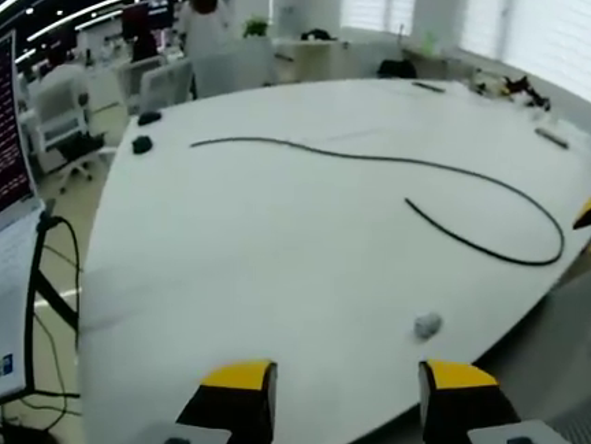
> Tell me: the spot at pixel 167,398 or the spot at pixel 344,89, which is nearer the camera?
the spot at pixel 167,398
> how about the spot at pixel 234,315, is it farther than 10 cm from the camera
yep
> Quick one: depth of the spot at pixel 333,383?
25.9 cm
> Of the spot at pixel 189,43 and the spot at pixel 270,2, which has the smaller depth?
the spot at pixel 189,43
